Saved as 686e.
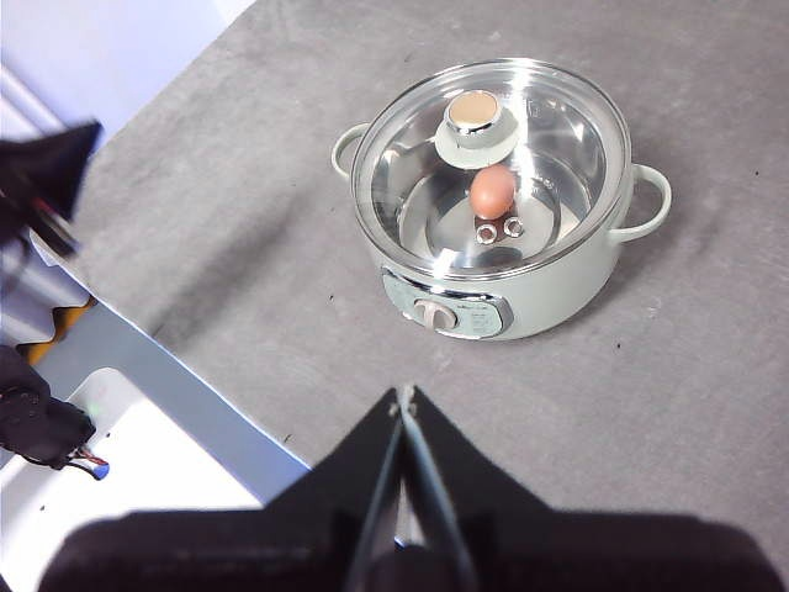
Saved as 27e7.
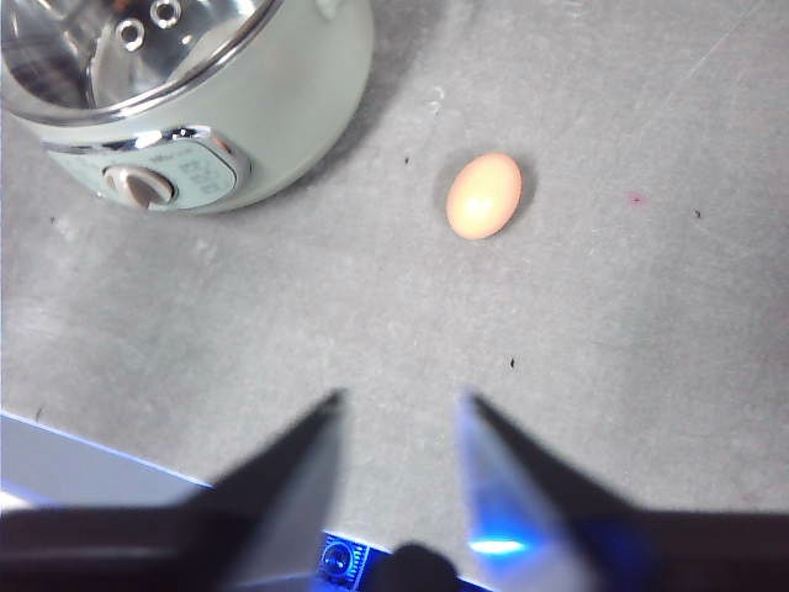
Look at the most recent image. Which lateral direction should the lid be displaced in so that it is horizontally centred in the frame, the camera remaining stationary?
right

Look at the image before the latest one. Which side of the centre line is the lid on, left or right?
right

